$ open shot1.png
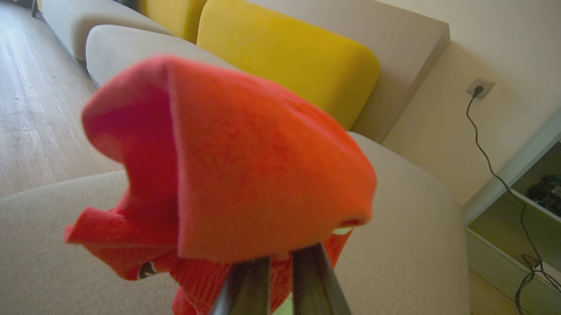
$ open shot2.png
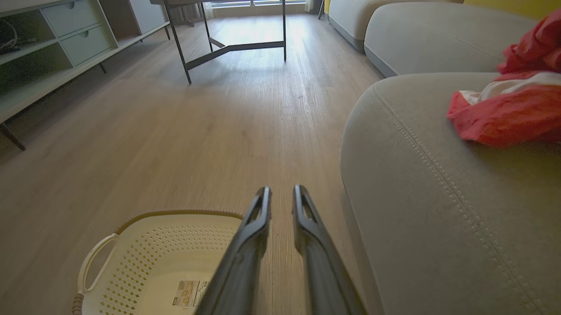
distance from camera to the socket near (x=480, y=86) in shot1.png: 955mm.
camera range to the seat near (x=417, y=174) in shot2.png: 270mm.
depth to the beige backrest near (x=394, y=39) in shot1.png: 928mm.
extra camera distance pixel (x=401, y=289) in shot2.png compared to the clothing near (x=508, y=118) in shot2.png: 82mm.
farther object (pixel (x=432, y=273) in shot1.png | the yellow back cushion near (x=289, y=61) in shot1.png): The yellow back cushion near (x=289, y=61) in shot1.png.
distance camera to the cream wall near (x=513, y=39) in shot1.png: 878mm.
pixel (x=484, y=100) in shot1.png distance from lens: 957mm.
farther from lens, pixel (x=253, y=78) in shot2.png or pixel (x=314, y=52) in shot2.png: Pixel (x=314, y=52) in shot2.png.
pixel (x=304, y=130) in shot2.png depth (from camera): 921mm.
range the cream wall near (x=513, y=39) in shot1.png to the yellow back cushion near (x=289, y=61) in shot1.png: 968mm.
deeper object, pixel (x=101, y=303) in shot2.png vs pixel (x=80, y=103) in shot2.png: Pixel (x=80, y=103) in shot2.png.
